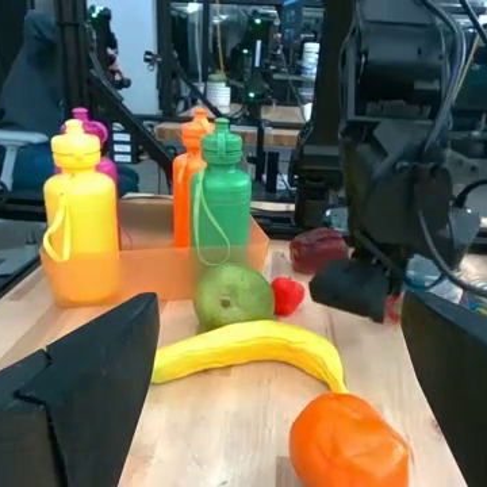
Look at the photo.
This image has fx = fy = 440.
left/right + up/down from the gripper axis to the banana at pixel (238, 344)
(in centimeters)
Left 2.1 cm, then down 17.0 cm.
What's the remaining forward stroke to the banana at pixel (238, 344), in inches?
~9.4 in.
